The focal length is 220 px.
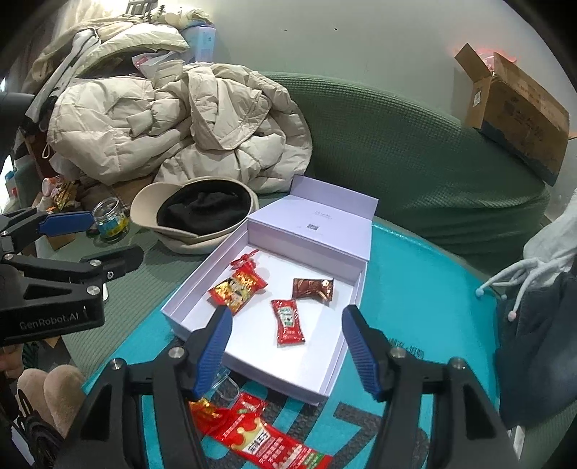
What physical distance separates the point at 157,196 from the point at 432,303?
591 millimetres

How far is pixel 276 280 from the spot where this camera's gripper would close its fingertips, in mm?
236

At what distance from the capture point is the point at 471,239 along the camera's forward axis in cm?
44.3

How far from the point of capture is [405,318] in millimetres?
326

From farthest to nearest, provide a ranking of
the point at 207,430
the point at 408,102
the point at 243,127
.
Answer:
the point at 243,127
the point at 408,102
the point at 207,430

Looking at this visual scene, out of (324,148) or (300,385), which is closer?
(300,385)

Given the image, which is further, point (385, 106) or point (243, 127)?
point (243, 127)

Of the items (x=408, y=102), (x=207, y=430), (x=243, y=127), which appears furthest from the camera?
(x=243, y=127)

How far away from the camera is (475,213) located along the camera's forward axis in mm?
402

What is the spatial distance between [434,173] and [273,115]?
44.0 cm

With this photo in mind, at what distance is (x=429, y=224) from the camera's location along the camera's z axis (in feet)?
1.634

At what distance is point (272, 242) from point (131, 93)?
1.831 ft

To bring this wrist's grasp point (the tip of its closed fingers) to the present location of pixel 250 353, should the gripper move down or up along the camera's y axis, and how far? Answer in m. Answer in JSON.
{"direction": "down", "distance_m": 0.099}

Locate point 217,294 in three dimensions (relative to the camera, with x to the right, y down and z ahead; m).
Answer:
(-0.101, 0.066, 0.313)

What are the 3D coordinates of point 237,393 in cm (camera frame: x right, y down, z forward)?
(-6.0, 17.7, 22.9)

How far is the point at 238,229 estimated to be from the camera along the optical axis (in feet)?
1.213

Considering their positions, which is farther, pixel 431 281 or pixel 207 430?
pixel 431 281

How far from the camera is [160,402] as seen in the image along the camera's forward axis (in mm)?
49

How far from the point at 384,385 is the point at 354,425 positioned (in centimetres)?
22.8

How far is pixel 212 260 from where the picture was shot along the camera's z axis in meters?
0.322

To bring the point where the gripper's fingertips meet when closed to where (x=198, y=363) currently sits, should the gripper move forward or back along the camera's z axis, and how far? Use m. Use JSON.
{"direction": "back", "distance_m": 0.058}

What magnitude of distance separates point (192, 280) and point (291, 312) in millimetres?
148

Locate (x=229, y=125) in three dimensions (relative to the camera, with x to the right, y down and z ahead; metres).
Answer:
(-0.141, -0.315, 0.482)

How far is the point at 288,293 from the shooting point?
347 millimetres

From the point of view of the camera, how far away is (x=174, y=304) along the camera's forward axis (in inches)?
10.19

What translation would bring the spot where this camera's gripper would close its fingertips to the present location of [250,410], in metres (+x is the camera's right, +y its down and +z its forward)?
(-0.043, 0.151, 0.080)

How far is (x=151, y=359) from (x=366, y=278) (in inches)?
14.93
